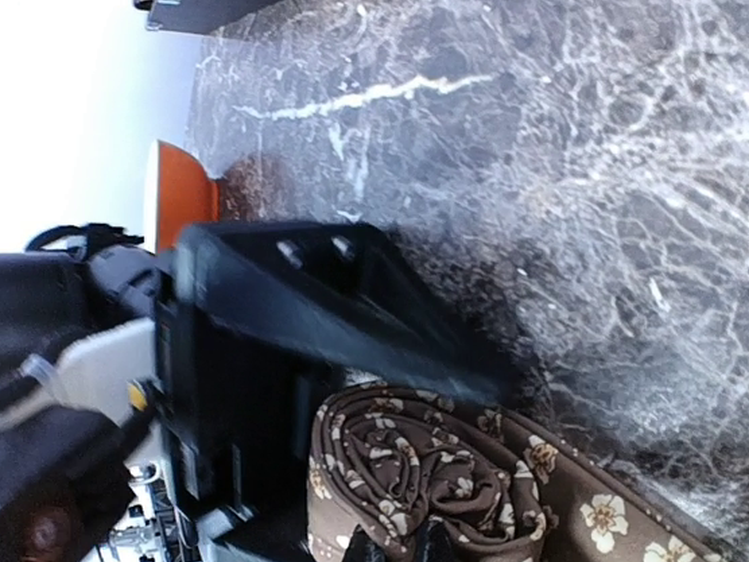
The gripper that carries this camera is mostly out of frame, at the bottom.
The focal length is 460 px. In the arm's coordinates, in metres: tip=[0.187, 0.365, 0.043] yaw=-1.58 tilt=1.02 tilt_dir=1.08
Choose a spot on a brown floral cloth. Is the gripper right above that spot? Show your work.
Brown floral cloth: pixel (559, 549)
Spot straight below the gripper: (499, 502)
Error right in the image ~ 0.026 m
Error up in the image ~ -0.001 m
Image right, in the arm's axes = (cos(yaw), sin(yaw)) = (cos(-1.58), sin(-1.58)) = (-0.009, -1.000)
Image up, in the arm's axes = (-sin(yaw), cos(yaw)) = (1.000, -0.009)
Move = error right * image right + error up * image up = 0.026 * (-0.009, -1.000) + (-0.001) * (1.000, -0.009) = (-0.001, -0.026) m
New position = tip + move = (0.187, 0.365) + (-0.001, -0.026) = (0.186, 0.339) m
Distance to move = sqrt((-0.001)**2 + (-0.026)**2) = 0.026 m
Lined up (within 0.02 m)? 0.026 >= 0.02, so no
